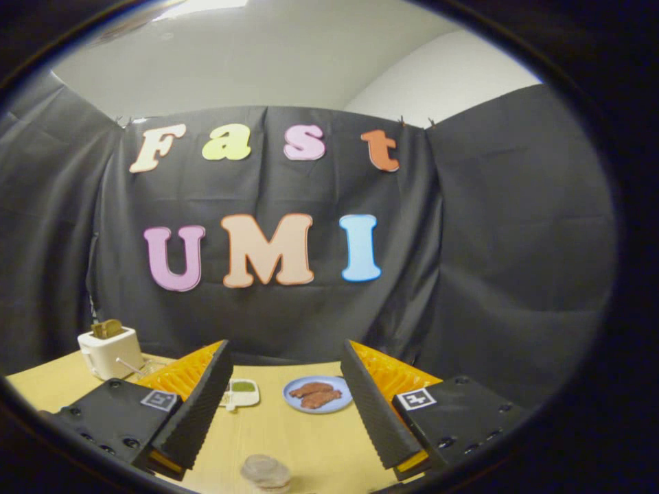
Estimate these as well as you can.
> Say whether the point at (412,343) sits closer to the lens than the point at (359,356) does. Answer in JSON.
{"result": false}
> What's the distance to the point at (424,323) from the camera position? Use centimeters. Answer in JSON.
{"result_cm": 84.6}
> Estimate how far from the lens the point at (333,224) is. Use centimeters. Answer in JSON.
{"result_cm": 88.2}
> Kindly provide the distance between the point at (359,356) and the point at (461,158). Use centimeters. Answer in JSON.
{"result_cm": 98.0}
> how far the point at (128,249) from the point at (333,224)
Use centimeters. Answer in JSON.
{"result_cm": 92.4}
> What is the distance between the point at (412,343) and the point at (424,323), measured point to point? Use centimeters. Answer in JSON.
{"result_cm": 10.8}
